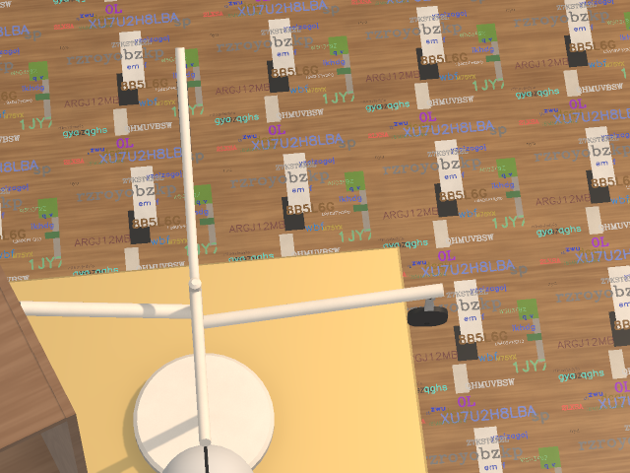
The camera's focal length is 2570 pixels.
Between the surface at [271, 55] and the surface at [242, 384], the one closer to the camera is the surface at [242, 384].
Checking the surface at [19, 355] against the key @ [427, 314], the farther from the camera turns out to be the key @ [427, 314].
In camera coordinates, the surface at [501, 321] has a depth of 2.88 meters.
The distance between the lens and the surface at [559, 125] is 2.98 meters.
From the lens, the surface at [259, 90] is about 2.99 meters away.
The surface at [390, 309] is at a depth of 1.98 meters.
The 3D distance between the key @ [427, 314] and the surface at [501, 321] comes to 1.13 meters.
